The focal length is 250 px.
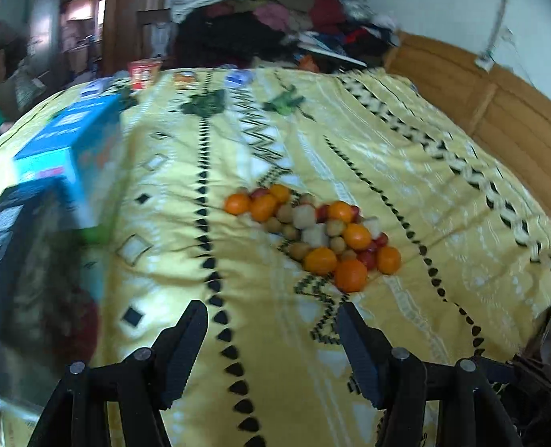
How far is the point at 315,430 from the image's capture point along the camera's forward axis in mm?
151

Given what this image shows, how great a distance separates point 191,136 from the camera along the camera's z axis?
47.0 cm

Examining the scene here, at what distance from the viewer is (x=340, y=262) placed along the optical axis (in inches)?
11.29

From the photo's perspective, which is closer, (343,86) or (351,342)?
(351,342)

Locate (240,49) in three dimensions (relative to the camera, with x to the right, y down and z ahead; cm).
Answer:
(-20.4, -103.0, 117.3)

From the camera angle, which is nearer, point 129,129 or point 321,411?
point 321,411

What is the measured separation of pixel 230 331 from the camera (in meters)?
0.217

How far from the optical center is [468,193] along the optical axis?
17.80 inches

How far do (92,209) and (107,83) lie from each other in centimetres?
89.8

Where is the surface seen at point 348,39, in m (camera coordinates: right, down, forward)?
(0.441, -1.148, 1.151)

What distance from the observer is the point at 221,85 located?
85.7cm

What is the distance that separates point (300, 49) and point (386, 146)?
3.447ft

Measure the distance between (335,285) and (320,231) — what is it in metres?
0.074

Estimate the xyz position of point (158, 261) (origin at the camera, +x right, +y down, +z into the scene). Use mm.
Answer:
(-130, 40, 249)

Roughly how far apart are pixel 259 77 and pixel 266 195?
90.8 centimetres

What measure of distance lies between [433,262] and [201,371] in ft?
1.146

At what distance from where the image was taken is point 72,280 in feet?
0.562

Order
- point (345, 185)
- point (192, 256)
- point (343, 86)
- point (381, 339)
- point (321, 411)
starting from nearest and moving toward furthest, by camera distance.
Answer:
1. point (381, 339)
2. point (321, 411)
3. point (192, 256)
4. point (345, 185)
5. point (343, 86)

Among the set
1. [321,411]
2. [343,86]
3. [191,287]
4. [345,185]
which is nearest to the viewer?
[321,411]

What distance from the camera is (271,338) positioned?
21.9cm

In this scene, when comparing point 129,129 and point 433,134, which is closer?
point 129,129

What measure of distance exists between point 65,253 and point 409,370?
256 mm

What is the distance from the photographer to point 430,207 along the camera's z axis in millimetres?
431
